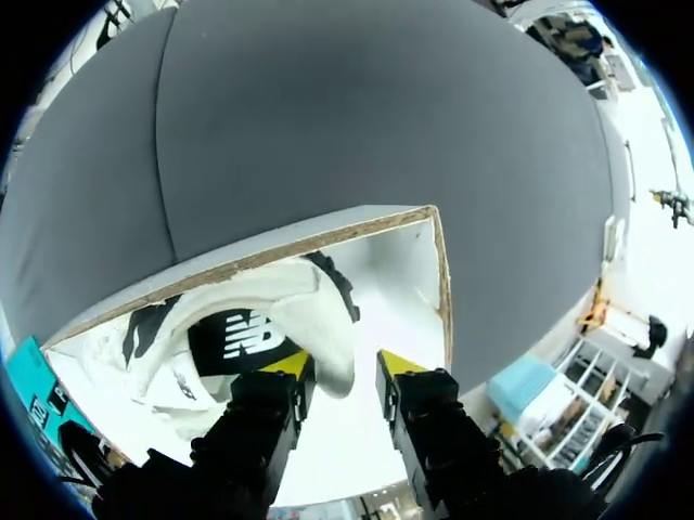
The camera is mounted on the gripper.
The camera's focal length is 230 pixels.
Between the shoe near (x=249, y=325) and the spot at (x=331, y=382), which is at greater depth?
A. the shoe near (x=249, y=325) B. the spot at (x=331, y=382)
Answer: A
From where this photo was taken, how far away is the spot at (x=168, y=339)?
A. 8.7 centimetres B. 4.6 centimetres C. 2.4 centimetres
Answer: A
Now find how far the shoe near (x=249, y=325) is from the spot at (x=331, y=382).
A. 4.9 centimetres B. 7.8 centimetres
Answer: B
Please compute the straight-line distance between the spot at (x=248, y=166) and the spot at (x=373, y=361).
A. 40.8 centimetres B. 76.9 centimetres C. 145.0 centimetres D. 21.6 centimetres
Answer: D
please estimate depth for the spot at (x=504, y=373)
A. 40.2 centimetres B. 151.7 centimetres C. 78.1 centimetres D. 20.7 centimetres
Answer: B
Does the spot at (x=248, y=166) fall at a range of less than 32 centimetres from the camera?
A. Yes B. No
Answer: A
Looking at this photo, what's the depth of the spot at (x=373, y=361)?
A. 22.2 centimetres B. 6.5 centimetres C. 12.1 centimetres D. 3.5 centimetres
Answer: A
